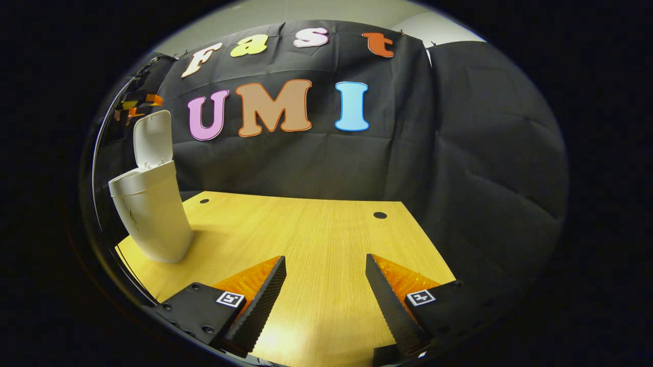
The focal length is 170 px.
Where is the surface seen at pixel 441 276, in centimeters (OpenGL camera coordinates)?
(30.7, -22.3, -30.2)

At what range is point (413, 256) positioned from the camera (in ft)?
1.293

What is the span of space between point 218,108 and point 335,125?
0.634m

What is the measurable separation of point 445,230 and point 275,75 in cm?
124.9

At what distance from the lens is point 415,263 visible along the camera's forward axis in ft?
1.202

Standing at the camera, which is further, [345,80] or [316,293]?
[345,80]

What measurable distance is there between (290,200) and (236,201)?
0.256 meters

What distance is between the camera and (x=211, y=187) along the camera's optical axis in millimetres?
820

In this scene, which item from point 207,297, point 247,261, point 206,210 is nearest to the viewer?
point 207,297

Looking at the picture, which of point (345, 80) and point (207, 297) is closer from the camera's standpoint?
point (207, 297)

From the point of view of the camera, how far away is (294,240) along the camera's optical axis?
0.472 metres

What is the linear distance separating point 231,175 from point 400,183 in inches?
34.99

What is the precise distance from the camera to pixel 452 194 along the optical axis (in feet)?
2.109

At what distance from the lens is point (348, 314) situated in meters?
0.239

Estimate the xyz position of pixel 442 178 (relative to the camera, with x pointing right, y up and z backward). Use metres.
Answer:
(0.620, 0.123, -0.690)

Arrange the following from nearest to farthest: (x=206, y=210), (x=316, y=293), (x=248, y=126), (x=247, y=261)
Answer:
(x=316, y=293) → (x=247, y=261) → (x=206, y=210) → (x=248, y=126)

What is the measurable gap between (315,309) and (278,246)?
230 millimetres

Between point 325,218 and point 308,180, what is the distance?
283mm

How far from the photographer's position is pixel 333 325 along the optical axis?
214 mm

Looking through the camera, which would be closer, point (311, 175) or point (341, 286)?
point (341, 286)

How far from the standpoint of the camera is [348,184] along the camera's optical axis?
811mm

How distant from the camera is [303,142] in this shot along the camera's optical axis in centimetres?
73.7

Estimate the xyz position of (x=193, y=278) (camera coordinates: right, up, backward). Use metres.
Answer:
(-0.309, -0.216, -0.270)
